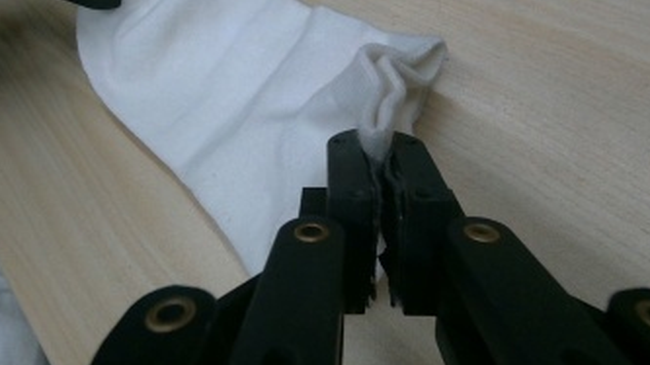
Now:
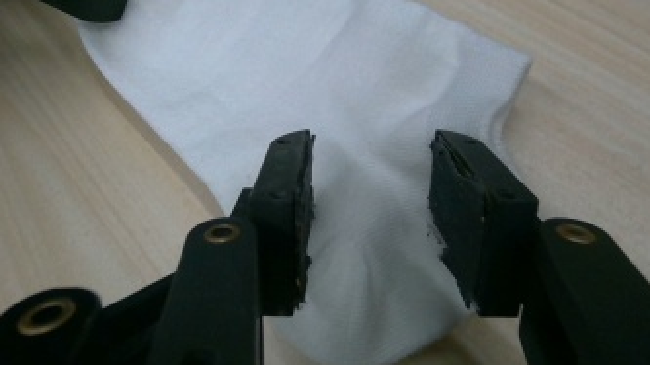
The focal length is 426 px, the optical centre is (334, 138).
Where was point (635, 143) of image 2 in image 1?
[583, 22]
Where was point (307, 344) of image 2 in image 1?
hidden
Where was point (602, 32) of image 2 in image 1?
out of view
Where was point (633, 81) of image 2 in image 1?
out of view
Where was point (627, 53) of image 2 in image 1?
out of view
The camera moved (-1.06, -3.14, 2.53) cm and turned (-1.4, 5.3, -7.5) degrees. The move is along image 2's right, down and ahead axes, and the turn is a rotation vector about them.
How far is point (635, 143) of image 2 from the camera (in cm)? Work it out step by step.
In image 1: (583, 22)
Lens distortion: small
Corrected for the turn = (583, 22) rotated by (1.4, -5.3, 7.5) degrees = (547, 46)
Disparity in y = 46 - 143 = -97 px
Pixels from centre = 46 - 138 = -92 px
Depth = (focal length · move down - pixels from centre · move ahead) / disparity = (426 · (-3.14) - (-92) · 2.53) / (-97) = (-1337.64 - (-232.76)) / (-97) = -1104.88 / (-97) = 11.4 cm
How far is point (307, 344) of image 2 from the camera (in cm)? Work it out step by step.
In image 1: hidden, so can't triangulate
Estimated depth ≈ 8.8 cm
